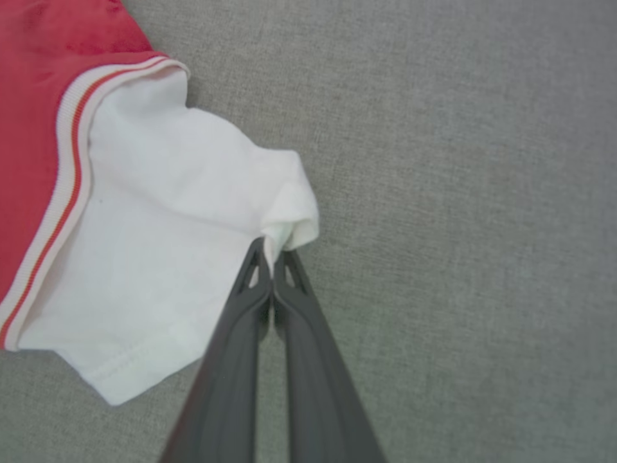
1. Is the point at 457,123 or the point at 319,349 the nearer one?
(A) the point at 457,123
(B) the point at 319,349
B
2. Estimate the distance that separates the point at 125,400 and the point at 371,112.
(A) 10.5 cm
(B) 3.7 cm
(C) 6.2 cm
(D) 17.6 cm
D
3. What is the true 3D distance from the point at 457,123 to the point at 85,401?
(A) 21.8 cm
(B) 42.4 cm
A
